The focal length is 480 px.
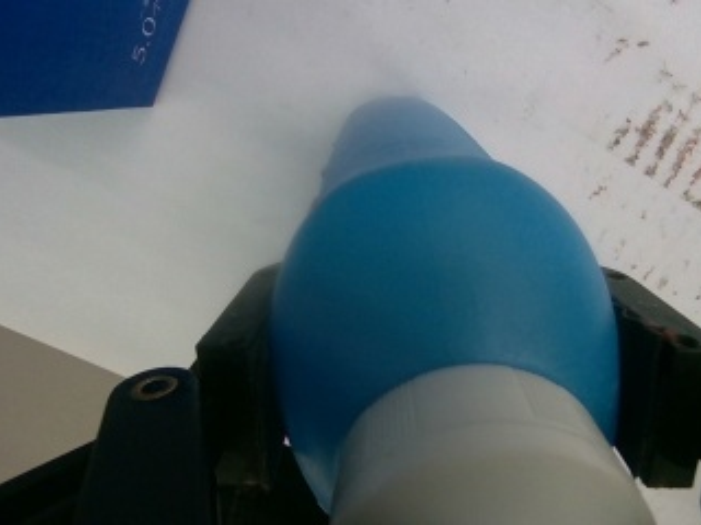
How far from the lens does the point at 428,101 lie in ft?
0.68

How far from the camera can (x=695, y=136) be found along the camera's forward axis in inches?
8.06

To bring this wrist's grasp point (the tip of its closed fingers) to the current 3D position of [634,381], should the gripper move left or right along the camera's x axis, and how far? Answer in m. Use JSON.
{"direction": "right", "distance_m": 0.029}

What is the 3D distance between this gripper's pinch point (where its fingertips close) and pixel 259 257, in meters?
0.14

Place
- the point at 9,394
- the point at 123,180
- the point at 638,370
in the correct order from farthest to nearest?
the point at 9,394, the point at 123,180, the point at 638,370

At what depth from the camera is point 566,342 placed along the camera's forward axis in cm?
6.2

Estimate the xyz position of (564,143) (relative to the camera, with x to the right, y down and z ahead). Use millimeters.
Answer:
(98, -55, 209)

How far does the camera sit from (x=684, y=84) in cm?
19.7

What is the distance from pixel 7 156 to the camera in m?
0.22

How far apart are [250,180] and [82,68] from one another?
3.30 inches

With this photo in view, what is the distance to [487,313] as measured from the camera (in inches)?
2.33

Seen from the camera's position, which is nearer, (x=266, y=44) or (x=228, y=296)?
(x=266, y=44)

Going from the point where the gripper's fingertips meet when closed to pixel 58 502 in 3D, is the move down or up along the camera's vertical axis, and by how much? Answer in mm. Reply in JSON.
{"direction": "down", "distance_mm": 25}

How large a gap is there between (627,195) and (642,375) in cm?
17.3

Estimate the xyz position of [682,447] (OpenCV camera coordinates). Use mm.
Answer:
(53, 29, 70)

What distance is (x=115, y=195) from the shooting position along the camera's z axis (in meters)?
0.23

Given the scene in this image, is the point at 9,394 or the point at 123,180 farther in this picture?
the point at 9,394

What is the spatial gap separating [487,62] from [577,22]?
0.132 ft

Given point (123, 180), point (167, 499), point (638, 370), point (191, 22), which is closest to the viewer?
point (167, 499)

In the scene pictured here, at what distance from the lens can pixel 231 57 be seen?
20.4 cm

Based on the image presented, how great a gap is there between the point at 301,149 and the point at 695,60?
177 millimetres

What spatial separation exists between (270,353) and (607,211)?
0.20 meters

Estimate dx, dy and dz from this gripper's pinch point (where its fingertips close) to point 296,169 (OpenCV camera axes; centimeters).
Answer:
(-4.3, -5.0, 10.7)

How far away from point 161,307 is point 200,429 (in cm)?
19.7

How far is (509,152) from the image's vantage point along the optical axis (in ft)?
0.70

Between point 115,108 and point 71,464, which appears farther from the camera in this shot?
point 115,108

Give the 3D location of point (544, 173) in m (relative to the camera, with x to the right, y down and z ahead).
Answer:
(0.091, -0.041, 0.215)
